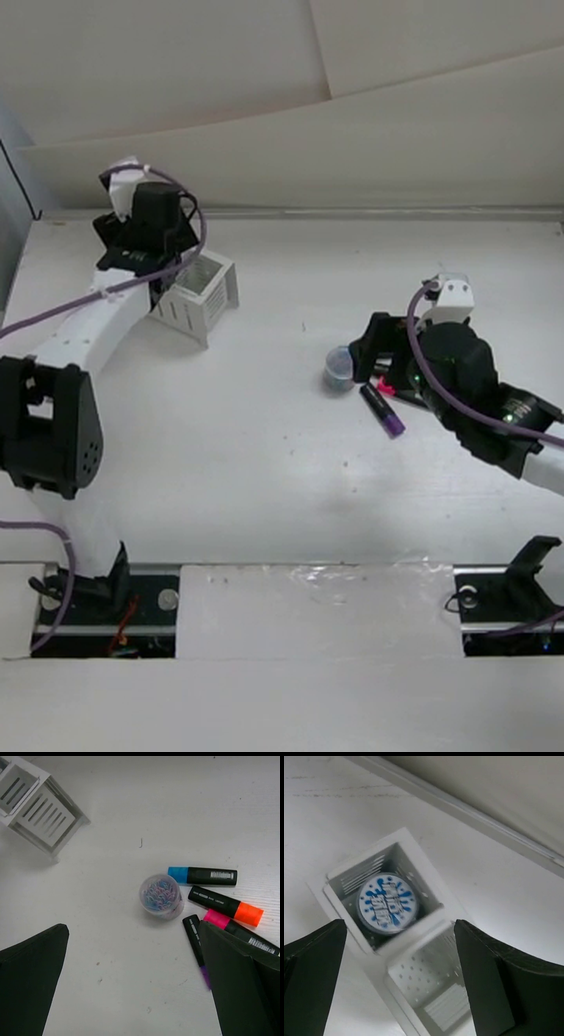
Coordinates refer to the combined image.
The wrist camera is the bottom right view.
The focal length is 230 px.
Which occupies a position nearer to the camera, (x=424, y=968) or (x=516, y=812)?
(x=424, y=968)

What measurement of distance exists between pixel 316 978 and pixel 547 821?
406 millimetres

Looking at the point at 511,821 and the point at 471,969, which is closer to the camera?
the point at 471,969

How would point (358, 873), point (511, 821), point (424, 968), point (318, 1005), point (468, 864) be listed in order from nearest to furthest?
point (318, 1005) < point (358, 873) < point (424, 968) < point (468, 864) < point (511, 821)

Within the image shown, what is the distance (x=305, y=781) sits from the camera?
0.346 m

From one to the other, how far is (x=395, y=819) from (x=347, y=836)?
0.270 ft

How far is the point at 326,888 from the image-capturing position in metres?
0.193

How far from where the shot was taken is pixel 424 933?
0.668 ft

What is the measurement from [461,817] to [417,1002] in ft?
0.986

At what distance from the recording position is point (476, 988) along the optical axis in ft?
0.348

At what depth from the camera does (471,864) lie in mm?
378

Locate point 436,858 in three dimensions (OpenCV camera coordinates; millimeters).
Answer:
(19, -60, 367)

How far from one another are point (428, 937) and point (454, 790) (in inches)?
12.32

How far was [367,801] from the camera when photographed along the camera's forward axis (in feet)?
1.189

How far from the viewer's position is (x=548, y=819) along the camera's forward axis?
37.5cm

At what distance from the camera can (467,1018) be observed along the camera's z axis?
197 mm

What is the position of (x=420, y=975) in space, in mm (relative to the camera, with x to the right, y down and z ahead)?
(-4, 105, 298)
